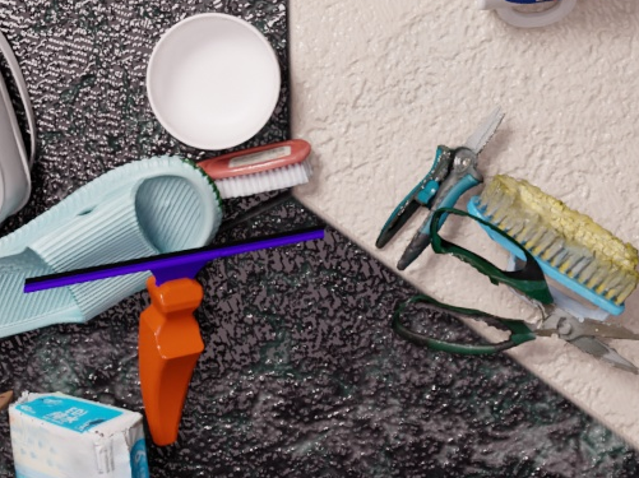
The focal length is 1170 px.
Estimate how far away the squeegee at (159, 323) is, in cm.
92.6
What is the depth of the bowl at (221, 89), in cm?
91.8
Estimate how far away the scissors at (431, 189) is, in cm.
91.5
